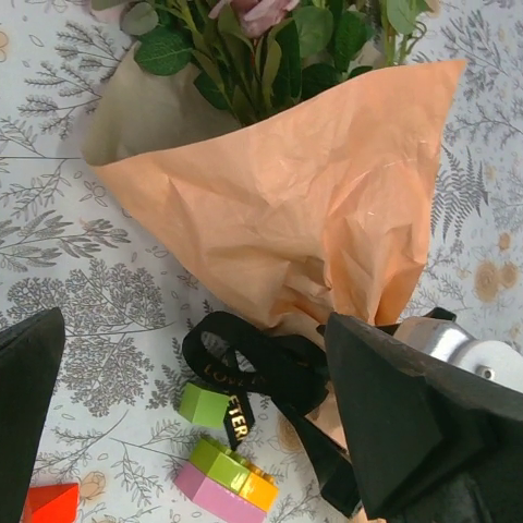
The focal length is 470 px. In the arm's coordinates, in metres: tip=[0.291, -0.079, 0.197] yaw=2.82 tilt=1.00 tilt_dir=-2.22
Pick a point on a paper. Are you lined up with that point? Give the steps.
Paper: pixel (284, 202)
Where the gripper would land if lowered vertically: (74, 306)
Gap right in the picture ≈ 0.097 m
Gap up in the picture ≈ 0.062 m
Picture right, in the arm's axes = (cos(yaw), sin(yaw)) = (cos(2.82), sin(2.82)) = (-0.949, 0.316)
Picture up, in the arm's axes = (-sin(yaw), cos(yaw)) = (-0.316, -0.949)
Move = gap right × picture right + gap up × picture up = 0.097 × (-0.949, 0.316) + 0.062 × (-0.316, -0.949) = (-0.112, -0.028) m
Target = tip + move = (0.291, -0.079) + (-0.112, -0.028) = (0.179, -0.107) m
Length of the move = √((-0.112)² + (-0.028)²) = 0.115 m
Lined up (within 0.02 m)? 0.115 ≥ 0.02, so no
